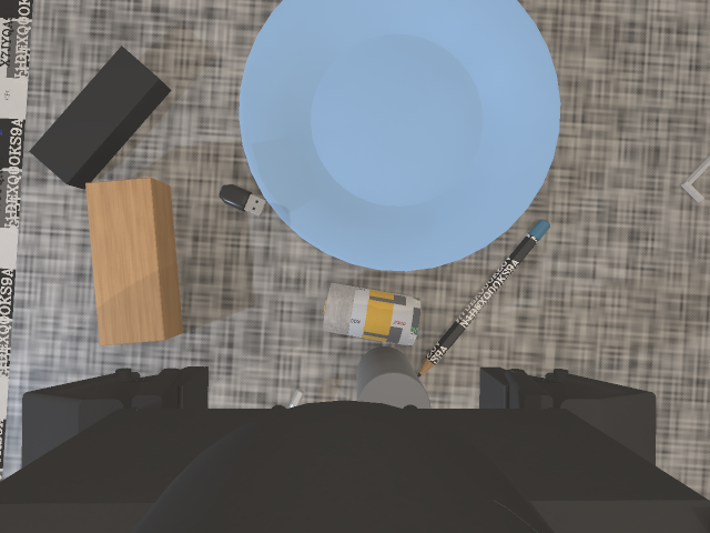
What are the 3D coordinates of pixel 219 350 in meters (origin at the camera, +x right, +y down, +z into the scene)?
(-0.098, 0.060, 0.290)

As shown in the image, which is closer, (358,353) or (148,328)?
(148,328)

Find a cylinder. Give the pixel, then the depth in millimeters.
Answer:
[389, 380], 218 millimeters

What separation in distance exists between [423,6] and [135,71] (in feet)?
0.659

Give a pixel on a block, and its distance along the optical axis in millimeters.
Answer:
[133, 261], 261 millimeters

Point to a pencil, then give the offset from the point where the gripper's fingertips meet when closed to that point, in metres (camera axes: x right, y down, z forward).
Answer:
[485,295], offset (0.095, -0.027, 0.128)

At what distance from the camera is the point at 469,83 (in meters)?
0.286

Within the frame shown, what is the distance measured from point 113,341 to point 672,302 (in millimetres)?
386

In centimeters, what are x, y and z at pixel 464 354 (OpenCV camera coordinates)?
(7.9, 6.3, 29.0)

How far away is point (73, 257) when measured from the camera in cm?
29.0

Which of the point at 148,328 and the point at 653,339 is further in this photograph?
the point at 653,339

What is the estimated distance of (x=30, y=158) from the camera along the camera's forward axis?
290 millimetres

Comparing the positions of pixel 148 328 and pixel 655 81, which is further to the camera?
pixel 655 81

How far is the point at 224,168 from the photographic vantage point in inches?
11.43

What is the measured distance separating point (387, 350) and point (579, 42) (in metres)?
0.259

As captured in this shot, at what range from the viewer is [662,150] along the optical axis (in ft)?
0.953

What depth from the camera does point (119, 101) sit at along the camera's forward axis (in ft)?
0.889

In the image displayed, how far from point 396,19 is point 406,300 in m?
0.196

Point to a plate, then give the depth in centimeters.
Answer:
(399, 124), 28.6 centimeters

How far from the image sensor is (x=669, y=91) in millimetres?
291

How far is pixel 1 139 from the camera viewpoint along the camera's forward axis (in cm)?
95.9

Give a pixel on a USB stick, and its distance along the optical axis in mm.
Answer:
[242,199], 280 mm

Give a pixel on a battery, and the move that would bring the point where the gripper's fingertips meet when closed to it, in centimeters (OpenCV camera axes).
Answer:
(372,314), offset (1.5, -1.7, 10.4)
